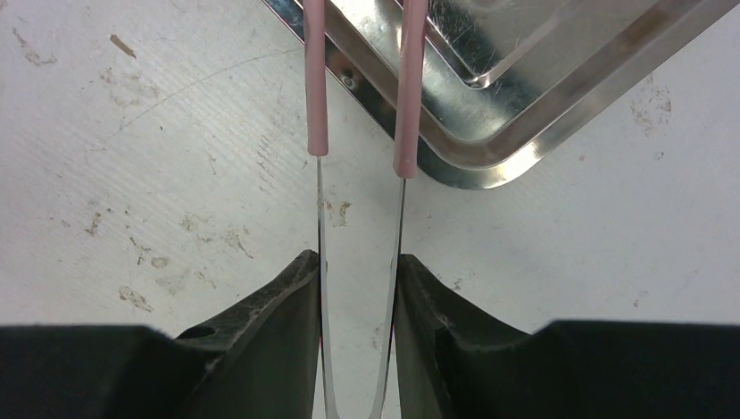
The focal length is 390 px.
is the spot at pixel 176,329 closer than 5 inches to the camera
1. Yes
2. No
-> 2. No
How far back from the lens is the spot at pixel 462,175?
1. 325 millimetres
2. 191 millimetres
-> 2. 191 millimetres
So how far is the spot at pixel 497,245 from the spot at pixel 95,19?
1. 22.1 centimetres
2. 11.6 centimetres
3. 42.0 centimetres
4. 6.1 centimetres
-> 1. 22.1 centimetres
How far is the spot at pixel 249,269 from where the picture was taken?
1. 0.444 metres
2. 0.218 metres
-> 2. 0.218 metres
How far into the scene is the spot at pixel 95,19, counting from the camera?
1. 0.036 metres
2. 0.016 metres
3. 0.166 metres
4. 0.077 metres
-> 3. 0.166 metres
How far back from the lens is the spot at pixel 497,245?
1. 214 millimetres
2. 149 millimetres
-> 1. 214 millimetres
